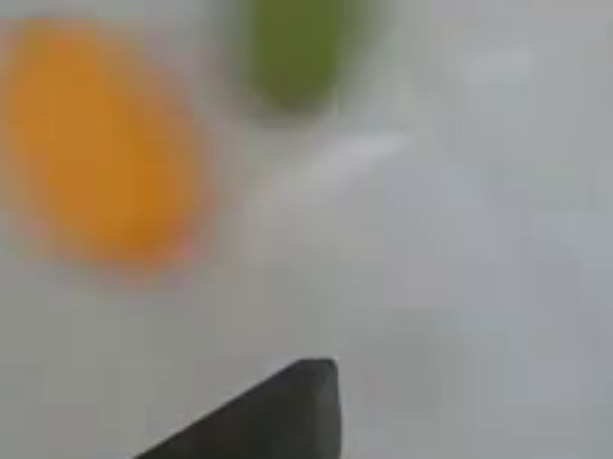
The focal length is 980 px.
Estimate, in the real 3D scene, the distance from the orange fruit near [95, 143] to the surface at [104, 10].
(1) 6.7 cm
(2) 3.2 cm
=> (1)
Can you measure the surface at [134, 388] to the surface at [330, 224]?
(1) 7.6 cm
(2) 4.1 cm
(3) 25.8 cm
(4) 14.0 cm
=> (1)
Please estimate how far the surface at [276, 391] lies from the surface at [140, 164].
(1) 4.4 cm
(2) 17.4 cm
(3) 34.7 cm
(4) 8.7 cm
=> (2)
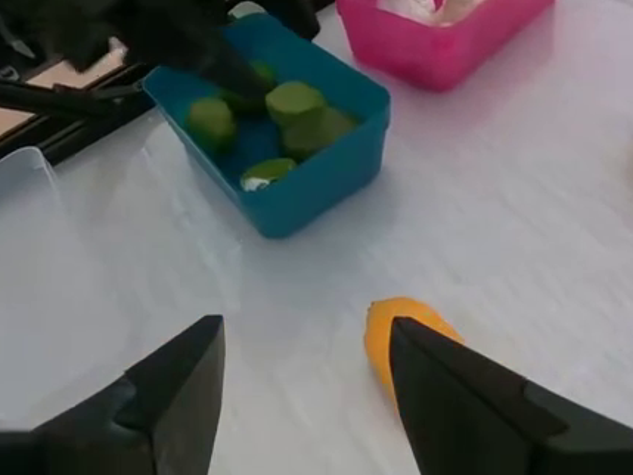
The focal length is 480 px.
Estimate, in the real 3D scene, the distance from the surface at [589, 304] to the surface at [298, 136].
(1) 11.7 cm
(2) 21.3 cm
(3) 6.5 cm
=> (2)
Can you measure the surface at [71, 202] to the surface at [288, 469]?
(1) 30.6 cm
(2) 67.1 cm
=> (1)
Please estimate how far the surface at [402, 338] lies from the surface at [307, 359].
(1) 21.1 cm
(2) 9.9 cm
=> (1)
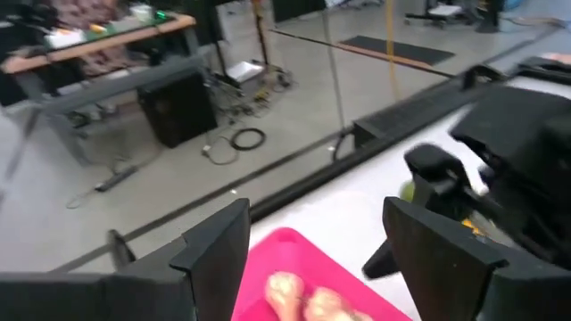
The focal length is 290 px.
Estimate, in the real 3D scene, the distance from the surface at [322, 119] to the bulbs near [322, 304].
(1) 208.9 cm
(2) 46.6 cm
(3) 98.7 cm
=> (1)
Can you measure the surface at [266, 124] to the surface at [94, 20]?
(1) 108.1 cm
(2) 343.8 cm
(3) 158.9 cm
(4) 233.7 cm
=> (3)
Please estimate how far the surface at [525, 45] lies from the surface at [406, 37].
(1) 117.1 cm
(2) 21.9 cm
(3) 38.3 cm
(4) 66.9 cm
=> (1)
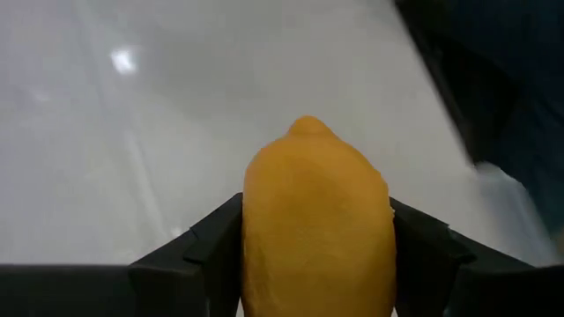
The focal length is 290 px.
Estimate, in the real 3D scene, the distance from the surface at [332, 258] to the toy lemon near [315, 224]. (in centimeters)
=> 0.9 cm.
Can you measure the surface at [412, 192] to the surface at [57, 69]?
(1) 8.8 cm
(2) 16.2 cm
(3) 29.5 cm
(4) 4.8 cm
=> (3)
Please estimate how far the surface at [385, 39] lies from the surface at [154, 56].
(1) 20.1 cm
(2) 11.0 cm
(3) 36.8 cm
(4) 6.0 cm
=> (1)
